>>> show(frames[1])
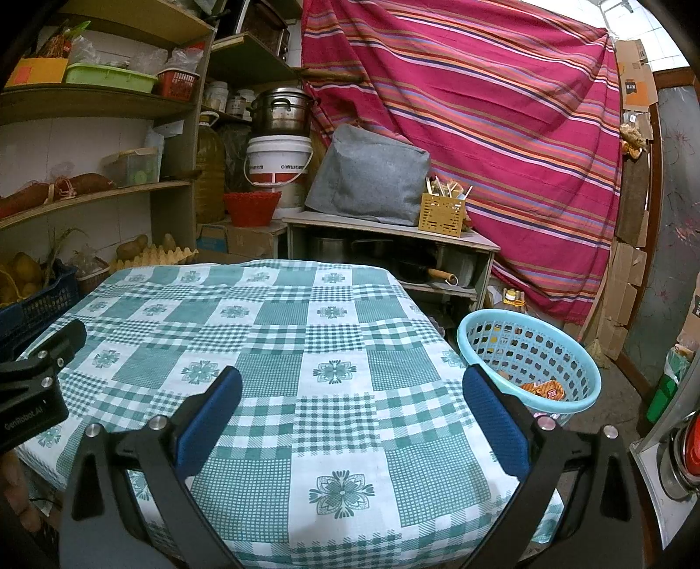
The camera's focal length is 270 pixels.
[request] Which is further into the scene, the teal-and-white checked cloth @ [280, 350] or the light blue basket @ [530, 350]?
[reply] The light blue basket
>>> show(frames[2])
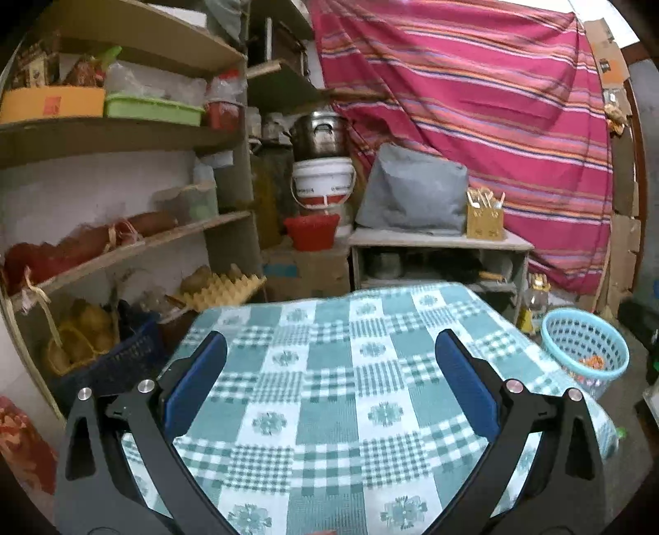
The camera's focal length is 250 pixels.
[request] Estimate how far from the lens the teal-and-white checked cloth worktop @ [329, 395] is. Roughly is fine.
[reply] ~34 cm
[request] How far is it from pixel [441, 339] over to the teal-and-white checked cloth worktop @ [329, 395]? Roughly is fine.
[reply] ~30 cm
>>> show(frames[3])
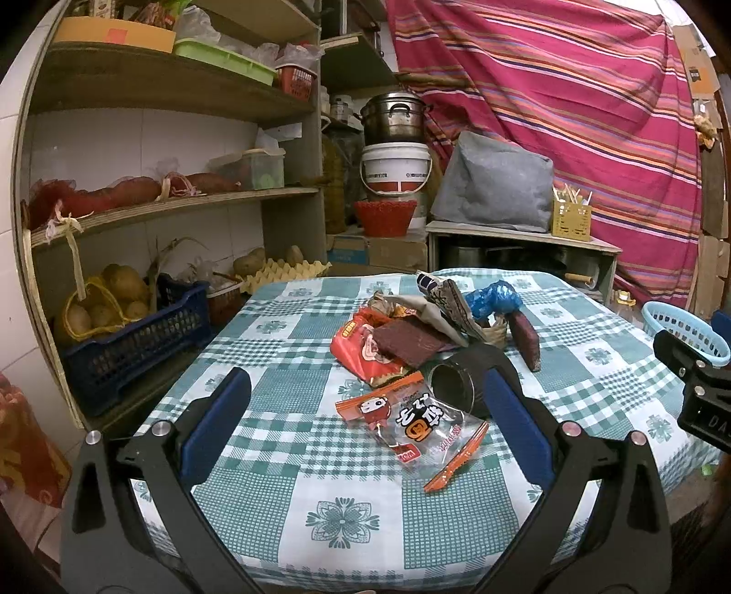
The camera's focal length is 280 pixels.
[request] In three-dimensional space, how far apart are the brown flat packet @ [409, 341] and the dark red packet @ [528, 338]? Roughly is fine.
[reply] ~14 cm
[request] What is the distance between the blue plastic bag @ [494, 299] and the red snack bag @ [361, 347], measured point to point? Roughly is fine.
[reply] ~17 cm
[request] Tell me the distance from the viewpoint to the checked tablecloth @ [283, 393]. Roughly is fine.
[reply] ~28 cm
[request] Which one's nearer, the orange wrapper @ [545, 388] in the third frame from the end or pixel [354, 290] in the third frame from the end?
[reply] The orange wrapper @ [545, 388] in the third frame from the end
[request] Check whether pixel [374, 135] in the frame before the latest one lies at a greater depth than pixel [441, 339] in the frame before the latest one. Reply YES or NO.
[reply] YES
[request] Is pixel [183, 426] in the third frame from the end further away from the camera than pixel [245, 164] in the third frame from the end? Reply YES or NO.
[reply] NO
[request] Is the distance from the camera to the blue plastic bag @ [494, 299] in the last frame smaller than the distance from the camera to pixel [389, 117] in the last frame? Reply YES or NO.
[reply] YES
